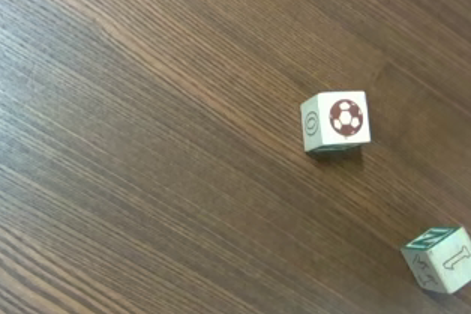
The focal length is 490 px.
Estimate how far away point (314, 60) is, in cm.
31.1
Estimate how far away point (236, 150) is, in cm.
29.7
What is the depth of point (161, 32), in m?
0.294
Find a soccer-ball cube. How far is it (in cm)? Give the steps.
Location: (336, 129)
Endpoints: (303, 123), (368, 118)
Apparent size = sqrt((368 - 303)^2 + (123 - 118)^2) = 65 px
Actual size: about 3.7 cm
Distance from the camera = focal length * actual size / apparent size = 490 * 3.7 / 65 = 27.9 cm
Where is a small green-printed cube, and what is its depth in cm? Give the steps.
Location: (443, 257)
Endpoints: (428, 231), (459, 288)
Apparent size = sqrt((459 - 428)^2 + (288 - 231)^2) = 65 px
Actual size: about 3.8 cm
Distance from the camera = focal length * actual size / apparent size = 490 * 3.8 / 65 = 28.6 cm
